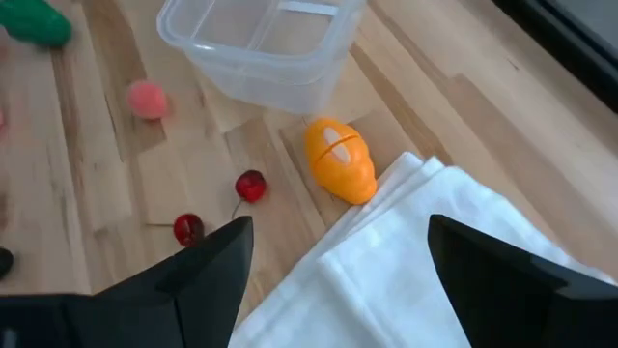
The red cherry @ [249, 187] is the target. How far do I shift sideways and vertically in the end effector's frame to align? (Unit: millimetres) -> The gripper should go 59 millimetres left and 34 millimetres down.
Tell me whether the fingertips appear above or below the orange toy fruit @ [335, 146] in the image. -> In the image, the fingertips are below the orange toy fruit @ [335, 146].
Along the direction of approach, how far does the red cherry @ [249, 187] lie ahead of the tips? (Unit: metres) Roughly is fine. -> It's 0.12 metres.
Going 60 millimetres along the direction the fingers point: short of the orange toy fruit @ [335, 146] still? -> yep
